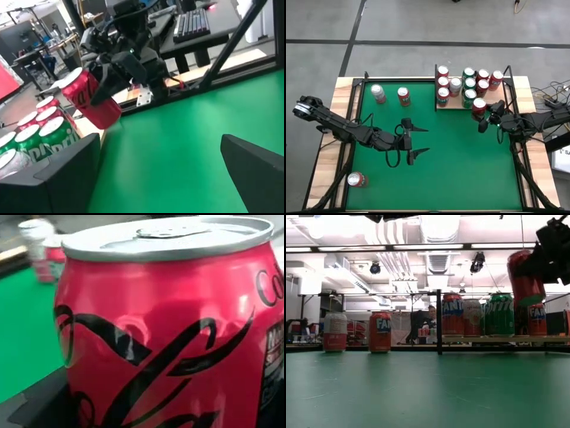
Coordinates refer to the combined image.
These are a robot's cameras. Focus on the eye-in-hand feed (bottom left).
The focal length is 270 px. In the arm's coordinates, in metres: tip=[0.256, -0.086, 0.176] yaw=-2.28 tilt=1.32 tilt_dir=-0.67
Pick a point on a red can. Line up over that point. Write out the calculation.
Red can: pixel (169, 344)
Spot straight below the gripper: (176, 373)
Offset right in the picture ≈ 0.000 m
Offset up in the picture ≈ -0.033 m (measured in the arm's xy plane; from this camera angle, the point appears above the landing spot)
Picture right, in the arm's axes = (cos(yaw), sin(yaw)) = (cos(-2.28), sin(-2.28)) = (-0.651, -0.759)
Picture up, in the arm's axes = (-sin(yaw), cos(yaw)) = (0.759, -0.651)
Move = offset right × picture right + offset up × picture up = 0.000 × (-0.651, -0.759) + (-0.033) × (0.759, -0.651) = (-0.025, 0.021) m
New position = tip + move = (0.256, -0.086) + (-0.025, 0.021) = (0.231, -0.065) m
Distance to move = √((-0.025)² + 0.021²) = 0.033 m
Already lined up (within 0.02 m)? 0.033 ≥ 0.02, so no
